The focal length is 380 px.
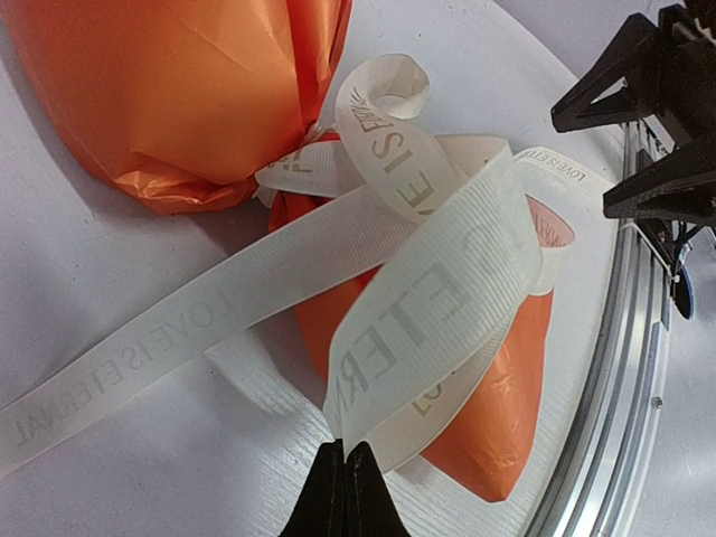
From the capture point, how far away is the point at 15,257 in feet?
0.419

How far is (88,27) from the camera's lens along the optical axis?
0.092 metres

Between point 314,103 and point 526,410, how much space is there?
144 mm

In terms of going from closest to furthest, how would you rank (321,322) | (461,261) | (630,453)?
(461,261)
(321,322)
(630,453)

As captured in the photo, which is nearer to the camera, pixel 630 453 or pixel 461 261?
pixel 461 261

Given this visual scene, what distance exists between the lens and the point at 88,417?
120 mm

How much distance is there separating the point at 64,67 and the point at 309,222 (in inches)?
4.47

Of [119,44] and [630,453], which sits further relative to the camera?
[630,453]

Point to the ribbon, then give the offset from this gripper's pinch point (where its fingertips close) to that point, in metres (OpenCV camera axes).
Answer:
(448, 291), offset (0.020, -0.046, -0.019)

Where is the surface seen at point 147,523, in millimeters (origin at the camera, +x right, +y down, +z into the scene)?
(-80, 104, 112)

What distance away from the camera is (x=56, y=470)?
105 millimetres

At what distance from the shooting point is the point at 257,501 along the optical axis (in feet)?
0.435

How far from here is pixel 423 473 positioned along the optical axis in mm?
162

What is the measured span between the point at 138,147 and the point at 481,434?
14.9 cm

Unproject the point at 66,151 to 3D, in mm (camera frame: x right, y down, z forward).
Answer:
(-145, -57, 154)

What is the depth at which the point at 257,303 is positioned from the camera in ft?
0.432

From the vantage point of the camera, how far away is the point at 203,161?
0.117 meters

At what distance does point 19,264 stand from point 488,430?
206 mm
